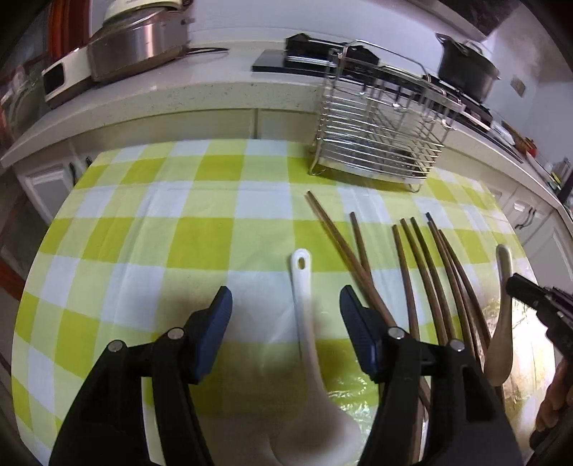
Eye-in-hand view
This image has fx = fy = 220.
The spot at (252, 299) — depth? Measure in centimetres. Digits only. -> 16.3
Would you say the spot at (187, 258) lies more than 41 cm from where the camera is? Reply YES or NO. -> NO
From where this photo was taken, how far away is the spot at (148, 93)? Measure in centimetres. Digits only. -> 21.1
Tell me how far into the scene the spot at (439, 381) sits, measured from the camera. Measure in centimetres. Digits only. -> 5.3
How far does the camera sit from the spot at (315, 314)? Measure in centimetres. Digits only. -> 16.0
